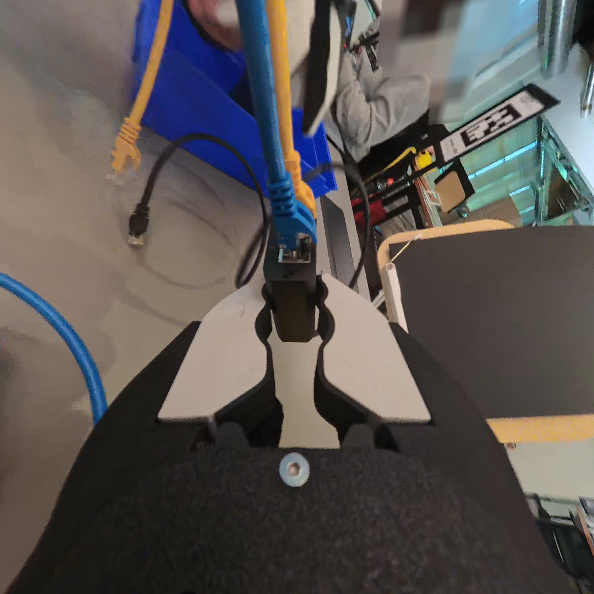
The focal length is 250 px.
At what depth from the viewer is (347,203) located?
0.750 meters

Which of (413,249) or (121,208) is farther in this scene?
(413,249)

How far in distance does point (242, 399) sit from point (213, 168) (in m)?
0.388

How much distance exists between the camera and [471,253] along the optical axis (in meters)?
0.416

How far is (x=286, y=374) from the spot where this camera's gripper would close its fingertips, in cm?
24.2

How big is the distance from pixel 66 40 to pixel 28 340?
31.5cm

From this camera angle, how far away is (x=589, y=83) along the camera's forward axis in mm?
3501

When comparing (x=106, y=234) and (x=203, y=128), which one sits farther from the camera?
(x=203, y=128)

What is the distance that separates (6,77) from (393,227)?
4.275 metres

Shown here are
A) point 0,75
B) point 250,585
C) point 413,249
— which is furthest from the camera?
point 413,249

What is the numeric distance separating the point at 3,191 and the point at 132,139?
10.4cm

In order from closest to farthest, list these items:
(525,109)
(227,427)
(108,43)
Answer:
(227,427) < (108,43) < (525,109)

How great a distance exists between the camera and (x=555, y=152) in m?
4.540

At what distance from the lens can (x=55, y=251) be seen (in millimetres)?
203

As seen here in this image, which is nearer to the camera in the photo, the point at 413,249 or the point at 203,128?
the point at 203,128

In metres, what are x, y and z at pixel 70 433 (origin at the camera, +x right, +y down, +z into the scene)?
(-0.162, 0.097, 0.178)

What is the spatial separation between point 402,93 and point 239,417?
4.013 feet

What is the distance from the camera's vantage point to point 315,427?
0.364 m

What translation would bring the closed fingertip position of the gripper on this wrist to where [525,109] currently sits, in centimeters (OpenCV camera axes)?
(70.8, -56.9, 62.8)

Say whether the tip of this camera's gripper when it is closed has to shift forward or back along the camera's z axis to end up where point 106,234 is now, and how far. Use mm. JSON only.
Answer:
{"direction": "forward", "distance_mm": 91}

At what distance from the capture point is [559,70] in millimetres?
4154

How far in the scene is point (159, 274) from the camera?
0.855 feet

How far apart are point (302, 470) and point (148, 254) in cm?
27.1

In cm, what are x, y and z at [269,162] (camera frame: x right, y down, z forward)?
(-0.8, -4.1, 7.6)

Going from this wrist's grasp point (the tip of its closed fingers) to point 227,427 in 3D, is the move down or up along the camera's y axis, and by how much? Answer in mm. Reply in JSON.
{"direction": "down", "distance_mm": 41}

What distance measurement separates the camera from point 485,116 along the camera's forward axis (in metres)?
0.893

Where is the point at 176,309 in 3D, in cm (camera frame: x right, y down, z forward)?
(-12.7, 1.3, 26.3)
